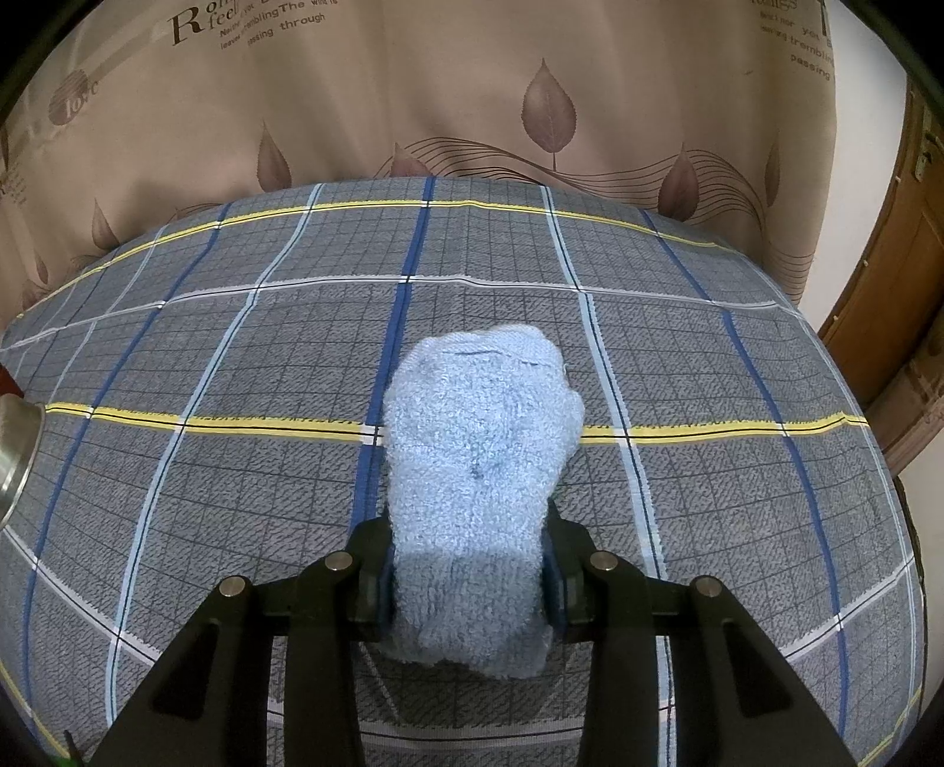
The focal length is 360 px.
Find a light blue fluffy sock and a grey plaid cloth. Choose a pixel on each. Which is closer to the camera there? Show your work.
Light blue fluffy sock: at (477, 436), depth ≈ 9.8 cm
Grey plaid cloth: at (236, 472), depth ≈ 12.4 cm
Comparison: 9.8 < 12.4
Closer: light blue fluffy sock
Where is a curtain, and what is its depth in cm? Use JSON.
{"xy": [472, 88], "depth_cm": 22.9}
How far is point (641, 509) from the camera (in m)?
0.121
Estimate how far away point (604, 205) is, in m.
0.294
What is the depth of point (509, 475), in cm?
9.3
